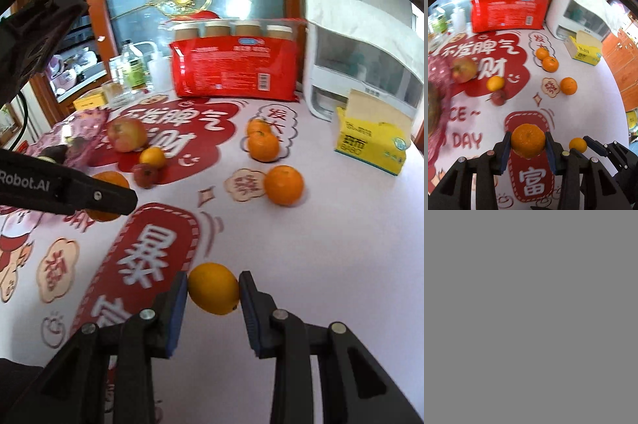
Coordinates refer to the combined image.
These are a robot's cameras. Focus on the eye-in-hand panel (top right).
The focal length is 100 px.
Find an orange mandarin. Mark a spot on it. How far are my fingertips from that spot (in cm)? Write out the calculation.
Where the fingertips would meet: pixel (526, 135), depth ≈ 13.1 cm
Orange mandarin: pixel (528, 140), depth ≈ 9.8 cm
Ahead = object depth - fingertip depth = 9.8 - 13.1 = -3.3 cm
Right of the fingertips ≈ 0.2 cm
Down from the fingertips ≈ -0.3 cm
Straight-line distance = sqrt(ahead^2 + right^2 + down^2) = sqrt((-3.3)^2 + 0.2^2 + (-0.3)^2) = 3.3 cm
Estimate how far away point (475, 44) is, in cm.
24.4
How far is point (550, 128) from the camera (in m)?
0.209
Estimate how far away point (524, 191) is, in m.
0.157
